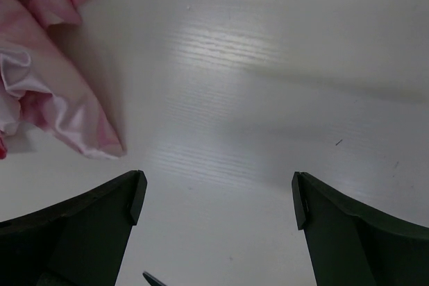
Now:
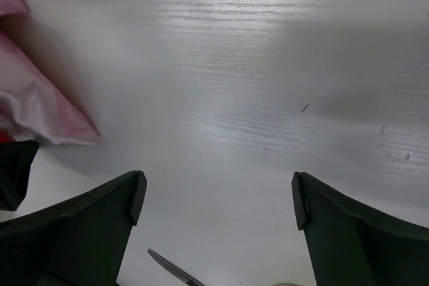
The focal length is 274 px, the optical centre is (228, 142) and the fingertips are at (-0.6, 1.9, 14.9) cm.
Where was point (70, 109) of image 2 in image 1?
[106, 122]
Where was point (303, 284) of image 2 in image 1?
out of view
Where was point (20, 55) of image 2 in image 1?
[72, 65]
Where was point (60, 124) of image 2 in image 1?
[96, 135]
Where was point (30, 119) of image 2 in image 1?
[70, 127]
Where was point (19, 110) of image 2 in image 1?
[63, 116]
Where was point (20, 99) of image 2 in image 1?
[70, 107]
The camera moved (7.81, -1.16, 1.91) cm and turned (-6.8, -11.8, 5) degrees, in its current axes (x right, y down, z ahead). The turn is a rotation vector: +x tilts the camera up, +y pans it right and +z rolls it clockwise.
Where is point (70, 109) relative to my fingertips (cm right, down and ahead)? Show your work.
In image 1: (106, 122)
Lens distortion: small
Without the rotation = (106, 122) rotated by (6.8, 11.8, -5) degrees = (165, 99)
Parallax in x = 165 - 70 = 95 px
Pixels from centre = 165 - 228 = -63 px
Depth = (focal length * move right - pixels from centre * move ahead) / parallax = (274 * 7.81 - (-63) * 1.91) / 95 = (2139.94 - (-120.33)) / 95 = 2260.27 / 95 = 23.8 cm
Right of the camera: about -13.9 cm
Down from the camera: about -2.9 cm
From the fingertips = (right, down, depth) - fingertips = (-13.9, -2.9, 23.8) - (-0.6, 1.9, 14.9) = (-13.3, -4.8, 8.9) cm
Between the fingers? no
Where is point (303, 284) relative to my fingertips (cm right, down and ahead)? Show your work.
In image 1: out of view, so can't triangulate
Estimated depth: about 24.8 cm
Right of the camera: about 6.9 cm
Down from the camera: about 13.0 cm
From the fingertips = (right, down, depth) - fingertips = (6.9, 13.0, 24.8) - (-0.6, 1.9, 14.9) = (7.5, 11.1, 9.9) cm
Between the fingers? no
